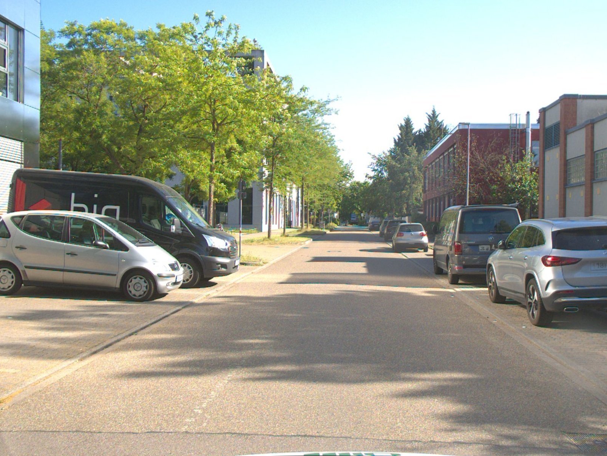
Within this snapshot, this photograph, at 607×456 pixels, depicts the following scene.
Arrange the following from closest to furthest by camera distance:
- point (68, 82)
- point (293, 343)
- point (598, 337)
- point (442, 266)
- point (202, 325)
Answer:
1. point (293, 343)
2. point (598, 337)
3. point (202, 325)
4. point (442, 266)
5. point (68, 82)

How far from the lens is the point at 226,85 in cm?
2138

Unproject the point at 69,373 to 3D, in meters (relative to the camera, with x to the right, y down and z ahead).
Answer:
(-2.43, 1.44, 6.43)

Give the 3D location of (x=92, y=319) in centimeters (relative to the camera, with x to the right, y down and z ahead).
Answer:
(-325, 134, 956)

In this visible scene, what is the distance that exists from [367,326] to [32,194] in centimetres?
933

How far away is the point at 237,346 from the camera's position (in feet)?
24.7

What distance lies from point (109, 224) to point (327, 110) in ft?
170

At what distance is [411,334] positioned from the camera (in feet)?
27.6

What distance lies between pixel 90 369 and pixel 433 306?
668 centimetres

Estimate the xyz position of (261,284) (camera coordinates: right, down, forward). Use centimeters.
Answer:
(-100, 129, 1461)

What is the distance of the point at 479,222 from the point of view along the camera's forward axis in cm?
1522

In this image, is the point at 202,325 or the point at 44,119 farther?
the point at 44,119

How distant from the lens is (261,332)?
8507mm

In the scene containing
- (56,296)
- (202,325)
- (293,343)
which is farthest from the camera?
(56,296)

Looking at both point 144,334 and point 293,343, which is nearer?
point 293,343

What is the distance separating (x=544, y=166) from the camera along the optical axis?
2681 cm

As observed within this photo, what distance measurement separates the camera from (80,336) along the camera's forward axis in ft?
26.8

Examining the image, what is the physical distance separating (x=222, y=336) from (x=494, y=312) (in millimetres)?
5163

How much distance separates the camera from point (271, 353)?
711 cm

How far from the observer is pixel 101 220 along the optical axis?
12.1 m

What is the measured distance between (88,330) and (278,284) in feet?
21.5

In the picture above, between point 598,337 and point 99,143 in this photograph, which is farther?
point 99,143

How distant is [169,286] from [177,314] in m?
1.79
